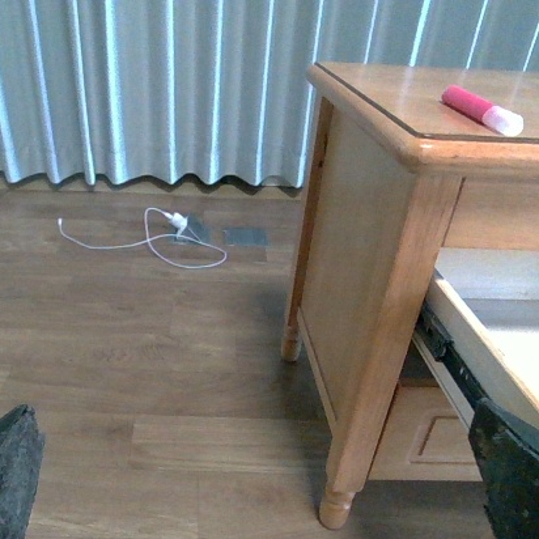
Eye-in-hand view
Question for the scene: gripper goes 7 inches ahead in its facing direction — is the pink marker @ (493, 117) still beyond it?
yes

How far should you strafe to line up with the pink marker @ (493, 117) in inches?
right by 8.7 inches

